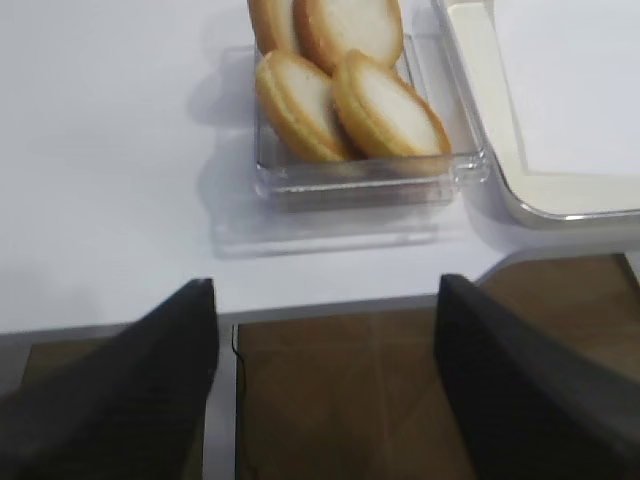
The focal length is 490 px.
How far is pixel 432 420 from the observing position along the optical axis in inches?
39.94

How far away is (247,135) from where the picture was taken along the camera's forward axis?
0.36 meters

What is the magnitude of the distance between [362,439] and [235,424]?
260 mm

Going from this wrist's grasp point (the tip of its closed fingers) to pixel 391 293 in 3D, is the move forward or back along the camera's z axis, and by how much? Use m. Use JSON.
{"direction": "forward", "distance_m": 0.167}

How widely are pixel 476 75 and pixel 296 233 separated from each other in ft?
0.66

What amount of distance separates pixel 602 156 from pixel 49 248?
0.37 m

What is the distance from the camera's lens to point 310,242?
308mm

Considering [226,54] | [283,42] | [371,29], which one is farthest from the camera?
[226,54]

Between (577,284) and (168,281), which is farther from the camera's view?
(577,284)

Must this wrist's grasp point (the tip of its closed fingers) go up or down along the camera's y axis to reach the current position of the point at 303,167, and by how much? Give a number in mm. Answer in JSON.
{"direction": "up", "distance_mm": 56}

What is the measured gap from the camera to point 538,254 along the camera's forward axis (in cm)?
31.1

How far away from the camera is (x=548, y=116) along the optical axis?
1.192 ft

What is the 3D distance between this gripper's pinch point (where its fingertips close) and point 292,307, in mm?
167

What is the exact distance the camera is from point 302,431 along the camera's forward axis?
3.307ft

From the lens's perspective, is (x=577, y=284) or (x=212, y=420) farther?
(x=577, y=284)

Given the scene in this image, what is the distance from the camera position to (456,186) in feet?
1.02

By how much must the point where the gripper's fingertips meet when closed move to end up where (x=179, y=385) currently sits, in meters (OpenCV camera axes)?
(-0.029, 0.005, -0.025)

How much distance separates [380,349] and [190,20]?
84.7cm

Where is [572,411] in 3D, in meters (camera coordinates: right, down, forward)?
(0.032, 0.024, 0.062)

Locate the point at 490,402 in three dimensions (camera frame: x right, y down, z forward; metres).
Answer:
(0.030, 0.033, 0.089)

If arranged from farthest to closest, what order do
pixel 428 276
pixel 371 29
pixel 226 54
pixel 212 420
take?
pixel 212 420 → pixel 226 54 → pixel 371 29 → pixel 428 276

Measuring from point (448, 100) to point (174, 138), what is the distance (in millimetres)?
208

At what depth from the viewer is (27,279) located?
0.974 ft

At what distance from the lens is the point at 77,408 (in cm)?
6.4

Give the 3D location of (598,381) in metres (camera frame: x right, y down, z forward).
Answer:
(0.040, 0.024, 0.072)

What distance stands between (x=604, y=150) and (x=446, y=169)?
0.438 feet
